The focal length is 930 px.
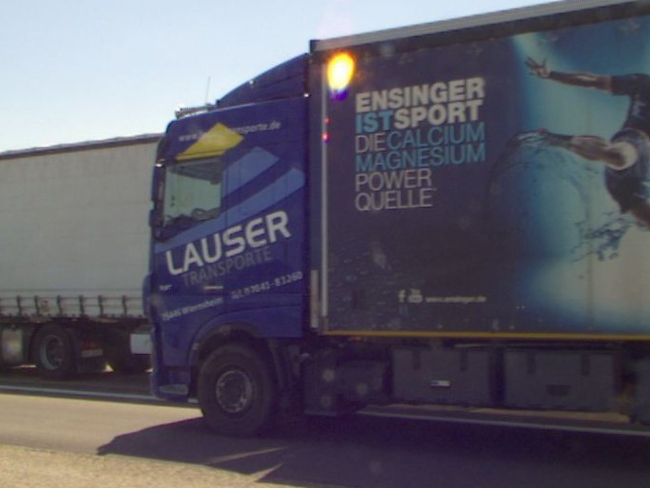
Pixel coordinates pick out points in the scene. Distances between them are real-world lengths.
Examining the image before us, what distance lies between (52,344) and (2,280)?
1536 mm

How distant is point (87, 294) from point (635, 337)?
10427 millimetres

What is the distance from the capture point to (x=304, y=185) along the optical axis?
950 cm

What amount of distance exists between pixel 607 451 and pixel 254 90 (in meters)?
5.11

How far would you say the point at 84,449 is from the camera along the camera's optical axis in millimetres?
8941

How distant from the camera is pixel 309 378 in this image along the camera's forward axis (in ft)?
30.8

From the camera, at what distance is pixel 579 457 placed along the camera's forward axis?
859 centimetres

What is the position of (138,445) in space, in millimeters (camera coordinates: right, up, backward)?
(-1866, -1930, -9102)

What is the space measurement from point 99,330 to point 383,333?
27.1 feet

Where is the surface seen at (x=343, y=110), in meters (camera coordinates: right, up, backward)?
(0.18, 1.26, -9.23)

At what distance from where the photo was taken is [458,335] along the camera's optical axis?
8495 mm

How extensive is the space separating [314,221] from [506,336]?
7.37ft

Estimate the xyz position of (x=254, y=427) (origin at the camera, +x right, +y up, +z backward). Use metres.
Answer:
(-0.75, -1.83, -9.57)

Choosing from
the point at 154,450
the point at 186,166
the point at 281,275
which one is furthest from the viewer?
the point at 186,166

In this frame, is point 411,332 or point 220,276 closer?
point 411,332

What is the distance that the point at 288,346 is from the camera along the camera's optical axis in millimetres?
9609

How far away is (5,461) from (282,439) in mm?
2814

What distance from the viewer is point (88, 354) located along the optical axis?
51.9 feet

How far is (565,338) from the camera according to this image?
799 centimetres

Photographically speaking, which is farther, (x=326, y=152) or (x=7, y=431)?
(x=7, y=431)

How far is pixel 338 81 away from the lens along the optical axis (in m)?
9.27

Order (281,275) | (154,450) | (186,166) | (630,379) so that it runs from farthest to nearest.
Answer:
(186,166) > (281,275) > (154,450) > (630,379)

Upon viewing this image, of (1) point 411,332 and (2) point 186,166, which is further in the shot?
(2) point 186,166
